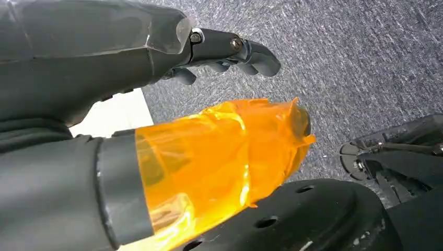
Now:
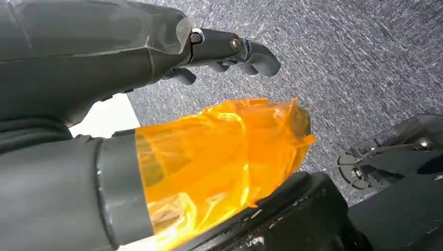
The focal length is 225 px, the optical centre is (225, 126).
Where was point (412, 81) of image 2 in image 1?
[437, 78]
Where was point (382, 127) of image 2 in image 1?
[393, 122]
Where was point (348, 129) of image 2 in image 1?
[357, 120]
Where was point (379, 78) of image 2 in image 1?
[401, 70]
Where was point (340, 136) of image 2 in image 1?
[348, 125]
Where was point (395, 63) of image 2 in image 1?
[422, 55]
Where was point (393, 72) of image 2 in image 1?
[418, 66]
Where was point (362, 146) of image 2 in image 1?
[368, 138]
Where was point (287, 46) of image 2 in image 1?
[307, 21]
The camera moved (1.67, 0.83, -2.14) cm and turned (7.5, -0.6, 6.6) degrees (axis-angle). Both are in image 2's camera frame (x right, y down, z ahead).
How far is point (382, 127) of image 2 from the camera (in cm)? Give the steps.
In image 1: (393, 122)
Lens distortion: small
Without the rotation = (393, 122) rotated by (-7.5, 0.6, -6.6) degrees = (397, 132)
Disparity in x = 397 - 382 = 15 px
Pixels from centre = 397 - 225 = 172 px
Depth = (focal length * move right - pixels from centre * move ahead) / disparity = (225 * 1.67 - 172 * (-2.14)) / 15 = (375.75 - (-368.08)) / 15 = 743.83 / 15 = 49.6 cm
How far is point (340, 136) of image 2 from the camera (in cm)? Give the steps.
In image 1: (348, 125)
Lens distortion: small
Without the rotation = (348, 125) rotated by (-7.5, 0.6, -6.6) degrees = (352, 140)
Disparity in x = 352 - 340 = 12 px
Pixels from centre = 352 - 225 = 127 px
Depth = (focal length * move right - pixels from centre * move ahead) / disparity = (225 * 1.67 - 127 * (-2.14)) / 12 = (375.75 - (-271.78)) / 12 = 647.53 / 12 = 54.0 cm
